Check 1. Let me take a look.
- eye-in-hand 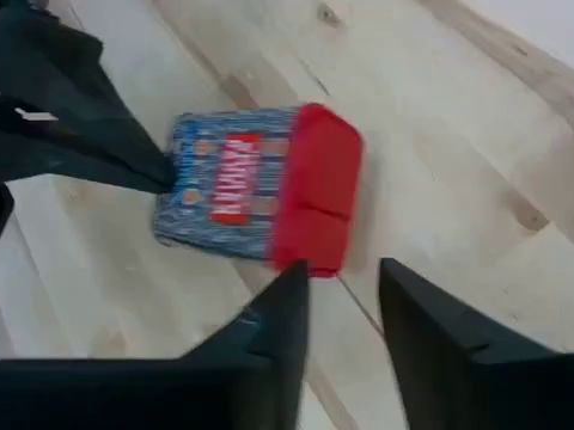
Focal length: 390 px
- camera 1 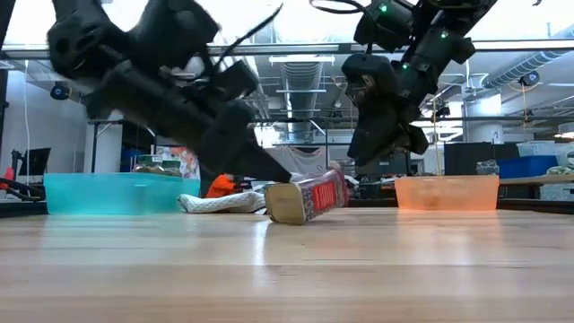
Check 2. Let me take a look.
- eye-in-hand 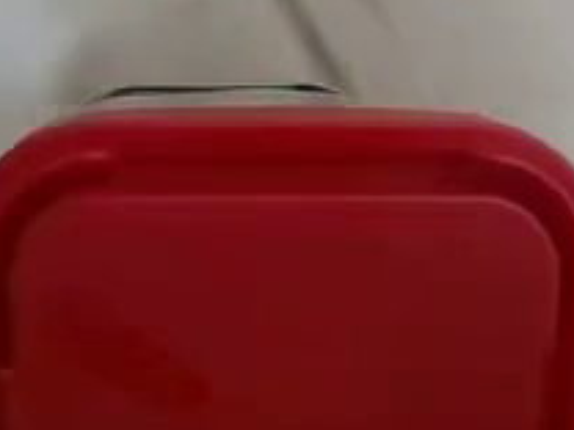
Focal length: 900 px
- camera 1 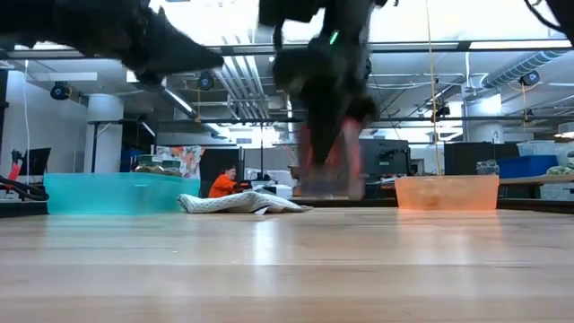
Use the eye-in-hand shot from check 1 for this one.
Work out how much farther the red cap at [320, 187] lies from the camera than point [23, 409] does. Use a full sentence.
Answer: Along the optical axis, the red cap at [320, 187] is offset behind point [23, 409] by 122 millimeters.
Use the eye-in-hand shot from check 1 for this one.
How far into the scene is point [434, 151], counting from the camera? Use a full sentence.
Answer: The camera depth at point [434, 151] is 177 millimeters.
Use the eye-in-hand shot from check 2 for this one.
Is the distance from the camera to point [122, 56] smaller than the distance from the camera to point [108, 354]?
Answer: no
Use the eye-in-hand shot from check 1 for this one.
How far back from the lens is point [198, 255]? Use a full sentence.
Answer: From the look of it, point [198, 255] is 229 millimeters from the camera.
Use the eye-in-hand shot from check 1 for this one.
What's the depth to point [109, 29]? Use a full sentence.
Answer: Point [109, 29] lies at roughly 297 millimeters from the camera.
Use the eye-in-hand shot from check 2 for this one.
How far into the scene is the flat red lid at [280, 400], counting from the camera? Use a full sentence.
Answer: The flat red lid at [280, 400] is at a depth of 69 millimeters.
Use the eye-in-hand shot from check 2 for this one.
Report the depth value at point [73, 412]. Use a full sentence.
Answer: From the look of it, point [73, 412] is 68 millimeters from the camera.
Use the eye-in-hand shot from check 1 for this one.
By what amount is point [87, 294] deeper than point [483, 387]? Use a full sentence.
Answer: Behind point [483, 387], at a greater camera distance, sits point [87, 294], by 213 millimeters.
